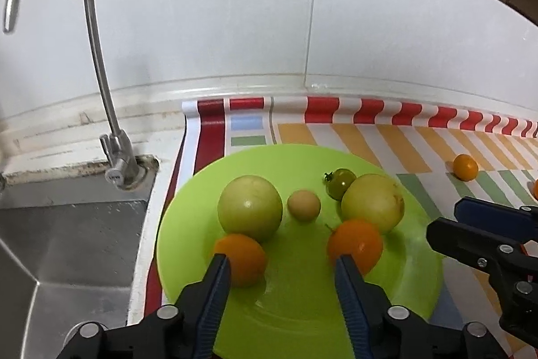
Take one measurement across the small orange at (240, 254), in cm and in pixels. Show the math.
Real size ≈ 3.5 cm
Endpoints: (229, 234), (255, 282)
Apparent size = √((255 - 229)² + (282 - 234)²) = 55 px
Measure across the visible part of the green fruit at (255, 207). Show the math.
Real size ≈ 4.6 cm
Endpoints: (219, 198), (282, 215)
Apparent size = √((282 - 219)² + (215 - 198)²) = 65 px
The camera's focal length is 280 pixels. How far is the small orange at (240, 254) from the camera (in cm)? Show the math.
Depth = focal length × real size / apparent size = 280 × 3.5 / 55 = 17.8 cm
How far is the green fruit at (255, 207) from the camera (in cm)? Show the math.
Depth = focal length × real size / apparent size = 280 × 4.6 / 65 = 19.8 cm
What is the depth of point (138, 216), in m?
0.248
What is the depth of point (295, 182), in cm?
25.6
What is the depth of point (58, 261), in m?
0.196
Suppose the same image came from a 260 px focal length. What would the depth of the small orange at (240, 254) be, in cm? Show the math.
Depth = focal length × real size / apparent size = 260 × 3.5 / 55 = 16.5 cm
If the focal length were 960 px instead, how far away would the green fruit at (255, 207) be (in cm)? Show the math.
Depth = focal length × real size / apparent size = 960 × 4.6 / 65 = 67.9 cm
